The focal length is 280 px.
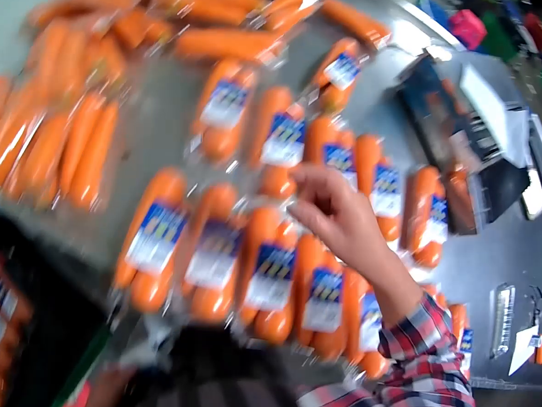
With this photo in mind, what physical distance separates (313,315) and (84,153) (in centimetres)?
47.6

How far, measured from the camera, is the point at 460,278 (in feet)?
1.884

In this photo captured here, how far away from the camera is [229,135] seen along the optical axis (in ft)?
1.553

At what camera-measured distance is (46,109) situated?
1.074 ft

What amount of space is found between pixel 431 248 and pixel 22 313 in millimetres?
936

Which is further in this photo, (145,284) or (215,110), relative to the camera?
(215,110)

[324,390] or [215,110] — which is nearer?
[324,390]

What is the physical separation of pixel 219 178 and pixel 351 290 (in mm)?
298

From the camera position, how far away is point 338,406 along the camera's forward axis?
0.648 feet

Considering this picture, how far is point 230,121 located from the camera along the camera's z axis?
47.1 cm

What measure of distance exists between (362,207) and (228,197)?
253 millimetres

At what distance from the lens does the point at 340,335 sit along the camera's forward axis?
1.352 feet

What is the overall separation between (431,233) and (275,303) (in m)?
0.366

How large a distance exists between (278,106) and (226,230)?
252 millimetres

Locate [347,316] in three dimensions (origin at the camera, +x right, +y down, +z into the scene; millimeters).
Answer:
(133, 183, 433)

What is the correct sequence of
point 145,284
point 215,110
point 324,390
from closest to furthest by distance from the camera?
1. point 324,390
2. point 145,284
3. point 215,110

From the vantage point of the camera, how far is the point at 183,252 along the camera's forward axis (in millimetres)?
406

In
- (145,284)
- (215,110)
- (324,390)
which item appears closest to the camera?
(324,390)

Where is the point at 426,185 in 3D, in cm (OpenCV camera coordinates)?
(35.2, -4.3, 56.5)

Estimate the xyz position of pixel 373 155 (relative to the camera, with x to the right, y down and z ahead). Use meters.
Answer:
(0.207, -0.096, 0.536)

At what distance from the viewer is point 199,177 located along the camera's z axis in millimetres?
470

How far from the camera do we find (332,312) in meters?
0.420
